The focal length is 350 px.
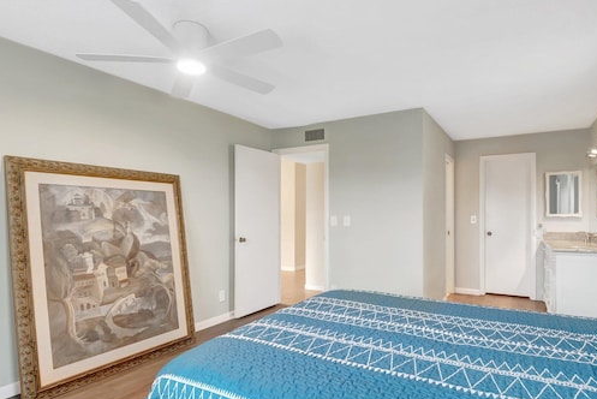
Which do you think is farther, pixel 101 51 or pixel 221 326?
pixel 221 326

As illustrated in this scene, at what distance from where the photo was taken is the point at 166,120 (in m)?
3.37

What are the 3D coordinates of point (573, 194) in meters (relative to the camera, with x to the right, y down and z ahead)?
(3.55, -0.07, 4.24)

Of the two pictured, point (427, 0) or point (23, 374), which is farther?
point (23, 374)

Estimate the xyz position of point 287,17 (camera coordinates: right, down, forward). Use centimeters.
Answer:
(-5, -102, 197)

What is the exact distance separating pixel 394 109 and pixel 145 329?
3111mm

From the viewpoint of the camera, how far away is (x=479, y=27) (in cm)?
197

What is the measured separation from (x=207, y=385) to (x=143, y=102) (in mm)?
2680

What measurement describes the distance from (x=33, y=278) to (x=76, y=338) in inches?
20.2

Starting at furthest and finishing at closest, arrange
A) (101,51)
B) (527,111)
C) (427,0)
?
(527,111), (101,51), (427,0)

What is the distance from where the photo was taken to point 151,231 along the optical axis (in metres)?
3.15

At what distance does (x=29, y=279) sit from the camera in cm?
243

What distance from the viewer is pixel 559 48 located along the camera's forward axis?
2.18 m

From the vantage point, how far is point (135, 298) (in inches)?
117

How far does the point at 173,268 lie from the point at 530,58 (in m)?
3.32

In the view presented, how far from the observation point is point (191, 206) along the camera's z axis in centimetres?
359

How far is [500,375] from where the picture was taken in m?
1.11

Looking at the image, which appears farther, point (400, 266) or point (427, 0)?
point (400, 266)

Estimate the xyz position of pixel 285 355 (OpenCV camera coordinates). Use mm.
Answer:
(-46, 597, 1353)

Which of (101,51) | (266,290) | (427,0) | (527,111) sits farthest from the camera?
(266,290)

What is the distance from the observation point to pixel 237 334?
161 cm

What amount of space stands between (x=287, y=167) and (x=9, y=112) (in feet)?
15.9

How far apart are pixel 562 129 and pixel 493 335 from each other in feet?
13.7
